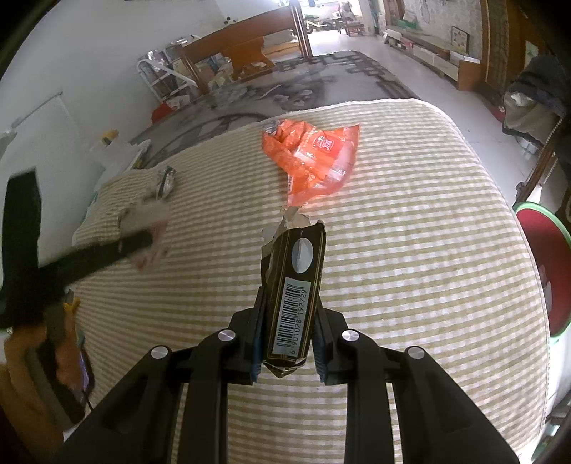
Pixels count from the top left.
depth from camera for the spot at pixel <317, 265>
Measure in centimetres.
Its depth is about 9.9 cm.
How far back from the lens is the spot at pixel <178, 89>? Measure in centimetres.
It's roughly 80.8 cm from the lens.
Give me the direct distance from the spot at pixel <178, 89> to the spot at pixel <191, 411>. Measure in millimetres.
Close to 1218 mm.
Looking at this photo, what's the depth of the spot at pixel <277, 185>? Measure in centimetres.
It's roughly 24.9 cm from the lens.
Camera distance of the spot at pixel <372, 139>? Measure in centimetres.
Its depth is about 24.0 cm.
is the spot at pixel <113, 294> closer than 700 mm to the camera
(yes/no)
yes
